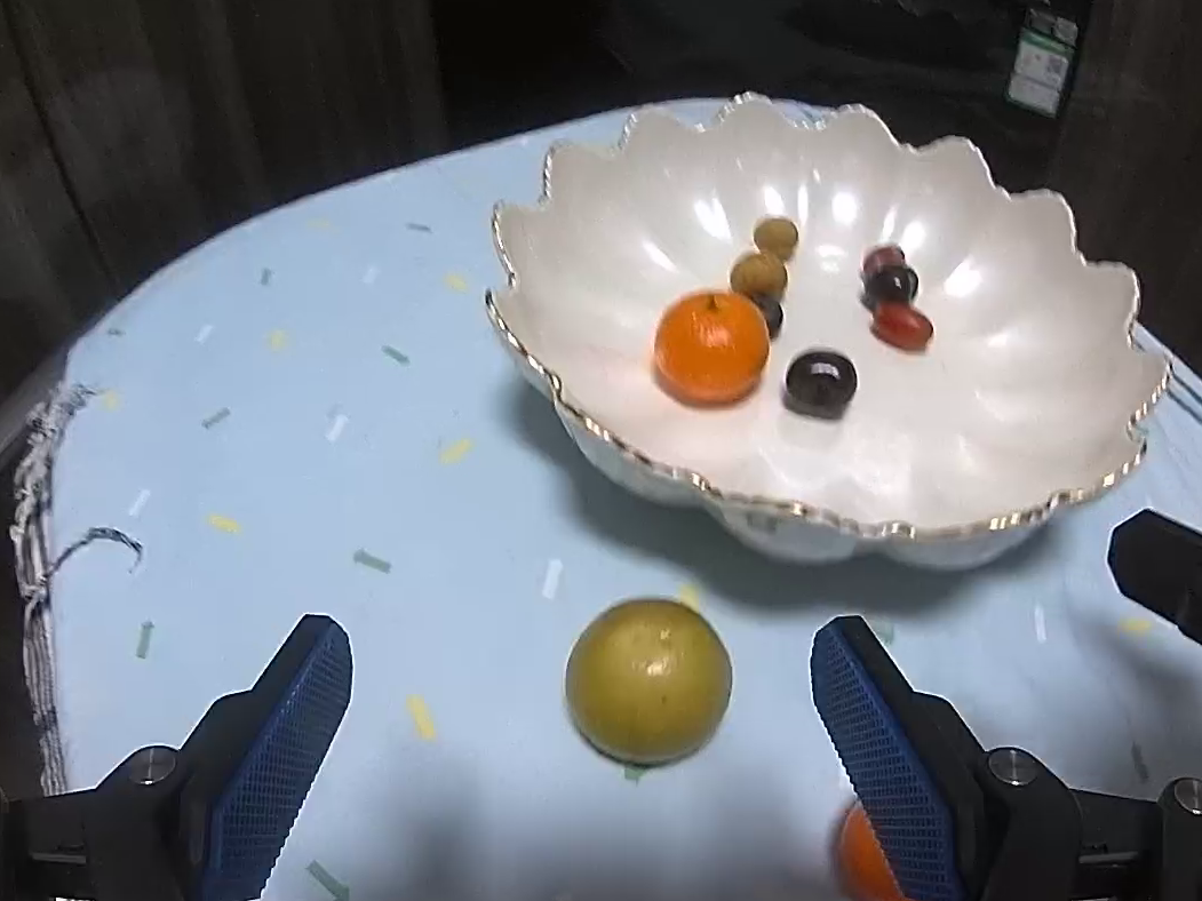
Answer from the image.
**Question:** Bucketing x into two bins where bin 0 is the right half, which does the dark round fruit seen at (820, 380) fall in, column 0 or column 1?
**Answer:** column 0

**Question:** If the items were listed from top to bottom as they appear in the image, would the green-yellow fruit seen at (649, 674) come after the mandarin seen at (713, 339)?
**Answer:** yes

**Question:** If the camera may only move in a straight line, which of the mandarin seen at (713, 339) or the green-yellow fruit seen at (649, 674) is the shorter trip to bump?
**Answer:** the green-yellow fruit

